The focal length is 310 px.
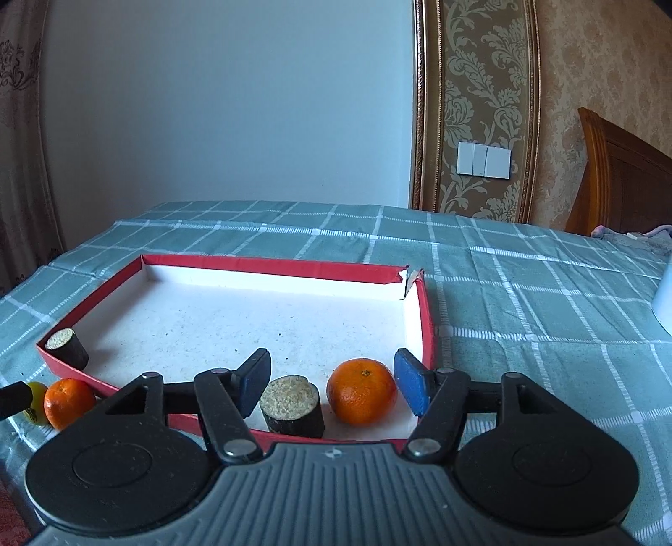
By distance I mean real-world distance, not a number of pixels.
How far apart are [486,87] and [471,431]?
2.783 feet

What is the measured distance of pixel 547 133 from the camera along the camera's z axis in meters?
0.752

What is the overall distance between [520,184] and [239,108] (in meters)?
0.832

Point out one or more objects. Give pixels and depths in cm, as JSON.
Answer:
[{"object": "orange", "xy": [361, 391], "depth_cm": 17.0}]

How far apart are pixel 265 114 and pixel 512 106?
0.692m

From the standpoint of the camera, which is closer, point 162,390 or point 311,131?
point 162,390

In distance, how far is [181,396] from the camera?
0.082 m

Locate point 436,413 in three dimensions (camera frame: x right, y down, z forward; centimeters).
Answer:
(2.5, 3.2, 6.8)

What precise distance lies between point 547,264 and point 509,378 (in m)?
0.410

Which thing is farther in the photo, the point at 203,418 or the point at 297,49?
the point at 297,49

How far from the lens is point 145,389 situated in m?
0.074

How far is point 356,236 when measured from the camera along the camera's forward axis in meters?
0.466

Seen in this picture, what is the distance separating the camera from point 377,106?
2.422ft

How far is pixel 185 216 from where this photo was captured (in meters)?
0.591

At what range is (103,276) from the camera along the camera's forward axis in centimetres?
36.1

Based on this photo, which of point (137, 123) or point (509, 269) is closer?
point (509, 269)

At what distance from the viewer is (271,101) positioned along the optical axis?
0.731 meters

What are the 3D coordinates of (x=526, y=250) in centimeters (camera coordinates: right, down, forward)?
(30.8, -4.8, 43.0)
